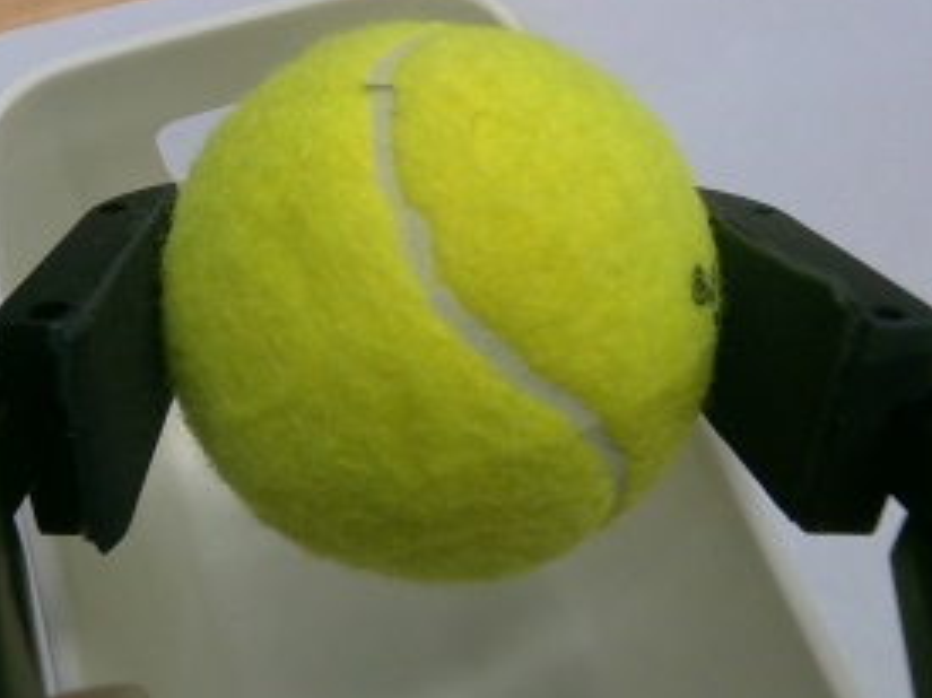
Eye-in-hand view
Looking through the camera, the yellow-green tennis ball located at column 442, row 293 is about 3 inches away.
